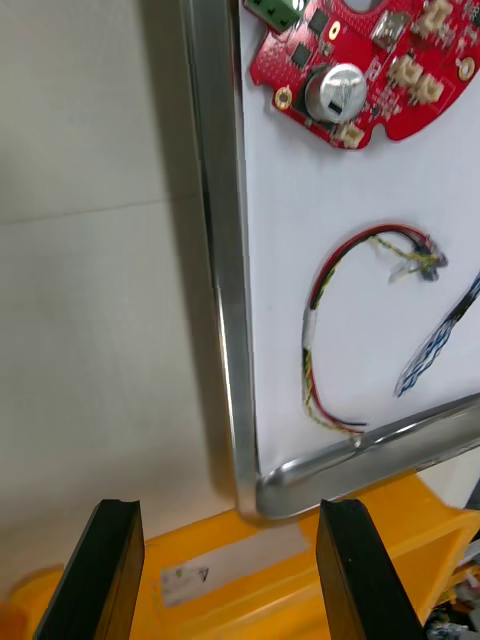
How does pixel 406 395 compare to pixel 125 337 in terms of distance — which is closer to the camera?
pixel 125 337

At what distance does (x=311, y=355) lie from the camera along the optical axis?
0.722 ft

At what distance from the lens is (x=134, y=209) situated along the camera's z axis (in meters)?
0.15

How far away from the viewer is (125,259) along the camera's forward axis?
15.5 cm

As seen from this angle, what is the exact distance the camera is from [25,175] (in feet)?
0.42

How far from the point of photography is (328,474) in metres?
0.26

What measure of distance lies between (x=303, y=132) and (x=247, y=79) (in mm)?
30

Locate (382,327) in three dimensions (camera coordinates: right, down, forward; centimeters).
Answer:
(8.8, 0.5, 22.9)

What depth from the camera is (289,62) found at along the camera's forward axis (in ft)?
0.45

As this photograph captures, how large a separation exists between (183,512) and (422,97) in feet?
0.84

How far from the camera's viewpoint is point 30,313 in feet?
0.49

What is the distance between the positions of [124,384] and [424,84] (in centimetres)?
17.5

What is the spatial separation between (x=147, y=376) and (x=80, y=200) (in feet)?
0.28

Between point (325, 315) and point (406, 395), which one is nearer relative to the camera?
point (325, 315)

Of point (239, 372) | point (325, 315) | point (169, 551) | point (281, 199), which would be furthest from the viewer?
point (169, 551)

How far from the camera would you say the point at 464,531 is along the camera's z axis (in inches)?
10.52

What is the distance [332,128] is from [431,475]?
33.5 centimetres

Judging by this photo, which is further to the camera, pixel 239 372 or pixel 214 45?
pixel 239 372

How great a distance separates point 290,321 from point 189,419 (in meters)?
0.08

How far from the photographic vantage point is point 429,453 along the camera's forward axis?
0.28 metres

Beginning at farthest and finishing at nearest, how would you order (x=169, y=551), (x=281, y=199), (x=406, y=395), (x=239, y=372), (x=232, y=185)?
(x=406, y=395) > (x=169, y=551) > (x=239, y=372) > (x=281, y=199) > (x=232, y=185)

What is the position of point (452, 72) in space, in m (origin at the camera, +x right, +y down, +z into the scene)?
(0.084, -0.094, 0.148)

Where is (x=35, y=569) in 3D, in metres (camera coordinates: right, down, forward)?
(-0.116, 0.148, 0.231)
